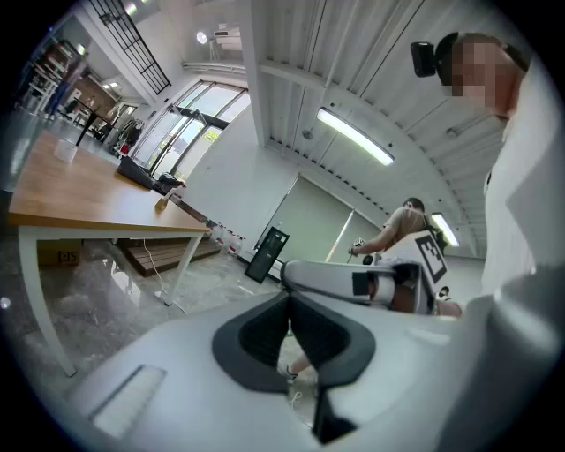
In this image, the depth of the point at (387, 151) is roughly 138 cm.
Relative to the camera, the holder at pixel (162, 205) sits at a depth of 61 cm.
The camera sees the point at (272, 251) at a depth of 248 cm.
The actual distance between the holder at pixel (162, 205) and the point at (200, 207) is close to 267 cm.
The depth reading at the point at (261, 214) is 307 cm.
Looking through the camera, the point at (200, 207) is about 290 cm away.
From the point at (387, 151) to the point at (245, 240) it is 308 cm.
